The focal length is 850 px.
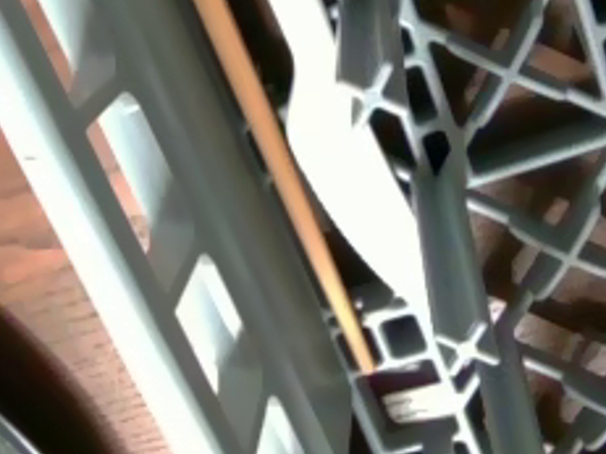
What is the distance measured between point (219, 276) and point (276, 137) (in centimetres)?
4.7

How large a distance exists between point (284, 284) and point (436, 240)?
0.156ft

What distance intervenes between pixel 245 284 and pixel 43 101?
7.6 cm

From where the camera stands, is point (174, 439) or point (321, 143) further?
point (321, 143)

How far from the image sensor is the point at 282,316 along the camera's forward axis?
8.61 inches

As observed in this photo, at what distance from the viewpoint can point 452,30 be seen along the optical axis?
20.9cm

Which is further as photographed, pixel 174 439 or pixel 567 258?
pixel 567 258

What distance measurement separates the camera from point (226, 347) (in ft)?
0.642

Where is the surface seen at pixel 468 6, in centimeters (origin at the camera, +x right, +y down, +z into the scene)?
(4.3, -5.8, 22.0)

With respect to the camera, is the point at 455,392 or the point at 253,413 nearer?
the point at 253,413

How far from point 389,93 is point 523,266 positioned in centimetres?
6.7

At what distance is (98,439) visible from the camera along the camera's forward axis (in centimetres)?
30.0

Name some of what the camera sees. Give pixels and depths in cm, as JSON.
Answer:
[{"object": "white spoon", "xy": [337, 145], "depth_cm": 21.2}]

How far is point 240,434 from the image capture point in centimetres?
18.0

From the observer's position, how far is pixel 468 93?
22.1 centimetres

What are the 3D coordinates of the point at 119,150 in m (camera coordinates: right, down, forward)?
(-0.039, -0.016, 0.178)

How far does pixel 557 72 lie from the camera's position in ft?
0.705

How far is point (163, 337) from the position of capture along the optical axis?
0.522 ft
